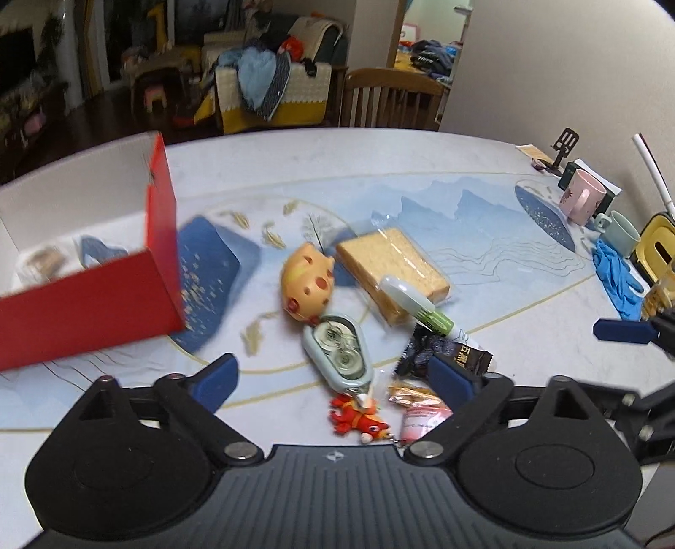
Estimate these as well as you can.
<question>If I'm looking through this camera, how far away is the red box at (93, 304)? Answer in a sentence.</question>
<answer>The camera is 7.5 inches from the red box at (93, 304).</answer>
<question>In three-dimensional space, how far apart are the tape dispenser at (340, 351) and pixel (450, 356)? Tell me briefly.</question>
<answer>About 3.7 inches.</answer>
<question>please estimate depth for the tape dispenser at (340, 351)
Tell me briefly.</question>
<answer>Estimated at 10.0 inches.</answer>
<question>which of pixel (573, 318) and pixel (450, 356) does the camera see from farther away
Answer in a sentence.</question>
<answer>My answer is pixel (573, 318).</answer>
<question>Under 80 inches from the camera, pixel (315, 84)?</question>
<answer>yes</answer>
<question>How far away from the viewer does pixel (357, 197) sit? Tell me briefly.</question>
<answer>16.9 inches.</answer>
<question>So which is further, pixel (127, 74) or pixel (423, 362)? Tell me briefly.</question>
<answer>pixel (127, 74)</answer>
